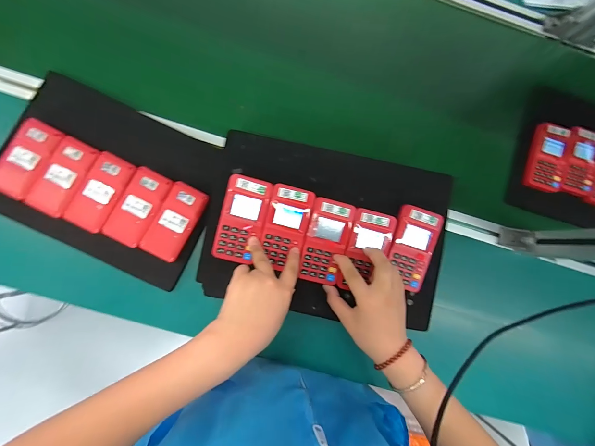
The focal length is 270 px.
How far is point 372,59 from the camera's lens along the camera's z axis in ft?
2.39

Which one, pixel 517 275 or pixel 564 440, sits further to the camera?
pixel 564 440

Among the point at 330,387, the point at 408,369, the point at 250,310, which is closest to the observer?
the point at 250,310

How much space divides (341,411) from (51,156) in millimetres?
566

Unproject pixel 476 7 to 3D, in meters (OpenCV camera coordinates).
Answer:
(0.367, -0.442, 0.550)

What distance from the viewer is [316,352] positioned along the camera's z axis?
45.4 cm

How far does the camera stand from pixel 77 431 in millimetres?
226

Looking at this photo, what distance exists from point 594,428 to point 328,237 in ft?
2.22

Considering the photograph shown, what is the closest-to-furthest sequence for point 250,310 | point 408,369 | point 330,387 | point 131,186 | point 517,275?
point 250,310 → point 408,369 → point 330,387 → point 131,186 → point 517,275

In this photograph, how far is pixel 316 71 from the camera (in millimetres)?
780

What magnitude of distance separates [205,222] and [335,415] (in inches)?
13.08

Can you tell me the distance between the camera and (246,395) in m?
0.32

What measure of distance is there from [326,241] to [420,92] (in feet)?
1.75

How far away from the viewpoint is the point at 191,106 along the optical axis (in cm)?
72.2

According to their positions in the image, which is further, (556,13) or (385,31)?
(385,31)

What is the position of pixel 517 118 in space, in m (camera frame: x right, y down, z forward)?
(0.436, -0.206, 0.532)

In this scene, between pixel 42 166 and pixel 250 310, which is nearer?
pixel 250 310

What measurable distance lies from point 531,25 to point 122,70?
857 millimetres

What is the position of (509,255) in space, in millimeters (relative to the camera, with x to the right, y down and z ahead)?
(401, 62, 509)

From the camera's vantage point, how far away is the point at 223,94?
75.9 cm

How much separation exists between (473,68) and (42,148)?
32.88 inches

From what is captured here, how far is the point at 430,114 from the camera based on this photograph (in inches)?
26.22

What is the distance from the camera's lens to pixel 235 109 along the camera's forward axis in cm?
78.7
